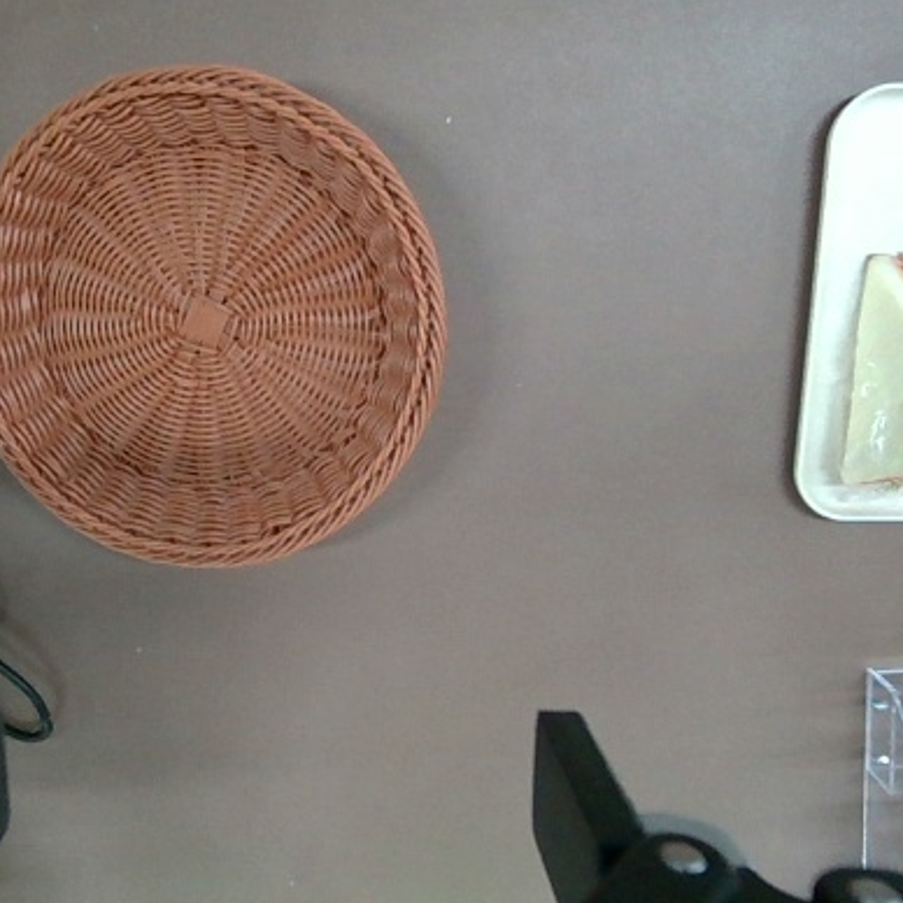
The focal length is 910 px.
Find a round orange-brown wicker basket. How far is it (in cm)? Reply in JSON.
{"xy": [201, 301], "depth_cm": 56.7}
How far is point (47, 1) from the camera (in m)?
0.546
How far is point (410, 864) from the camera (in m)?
0.660
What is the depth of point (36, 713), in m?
0.652
